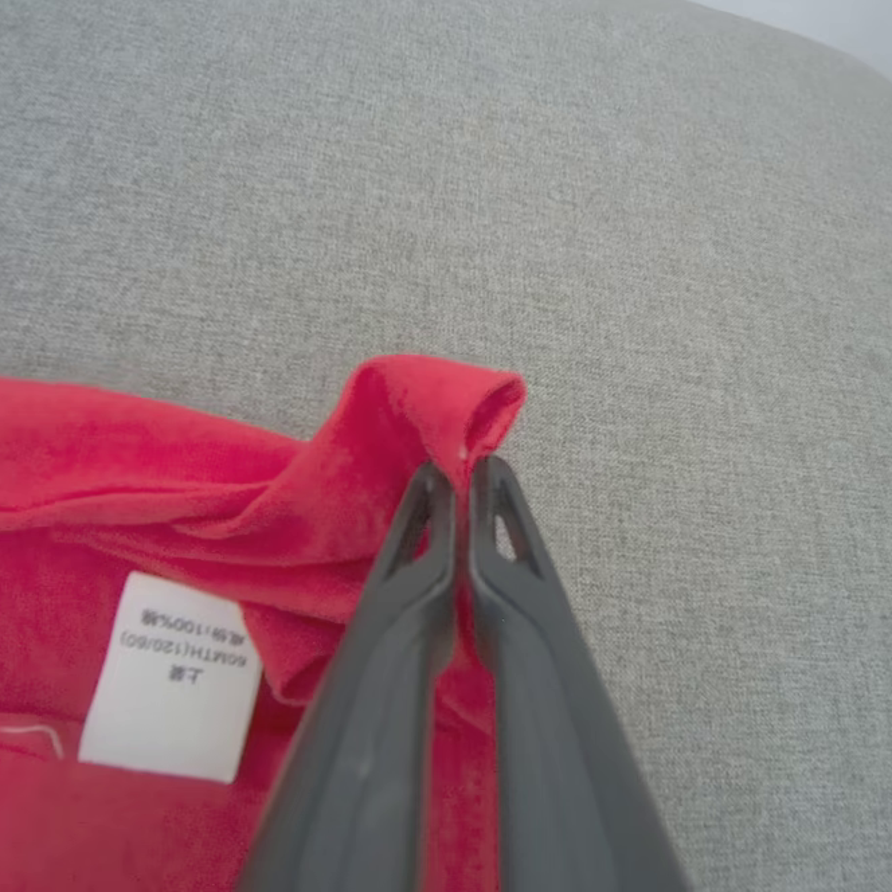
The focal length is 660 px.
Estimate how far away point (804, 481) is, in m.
0.193
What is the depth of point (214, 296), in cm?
16.8
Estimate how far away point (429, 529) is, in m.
0.089
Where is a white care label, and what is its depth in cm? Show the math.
Location: (177, 685)
Endpoints: (153, 771), (204, 594)
Apparent size = √((204 − 153)² + (771 − 594)²) = 184 px
Real size ≈ 3.1 cm
Depth = focal length × real size / apparent size = 660 × 3.1 / 184 = 11.1 cm
